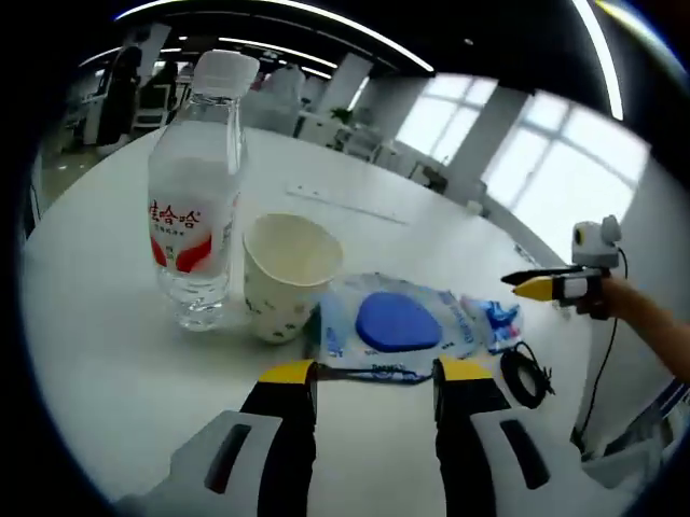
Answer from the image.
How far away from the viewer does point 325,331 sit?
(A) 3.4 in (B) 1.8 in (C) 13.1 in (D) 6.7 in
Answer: D
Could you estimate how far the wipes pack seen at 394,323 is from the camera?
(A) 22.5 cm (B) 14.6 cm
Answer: A
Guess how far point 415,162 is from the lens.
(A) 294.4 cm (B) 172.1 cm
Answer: A
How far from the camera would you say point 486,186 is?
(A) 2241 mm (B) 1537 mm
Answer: B
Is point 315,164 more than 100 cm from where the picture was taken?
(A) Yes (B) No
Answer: B
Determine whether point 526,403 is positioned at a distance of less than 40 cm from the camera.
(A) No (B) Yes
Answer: B
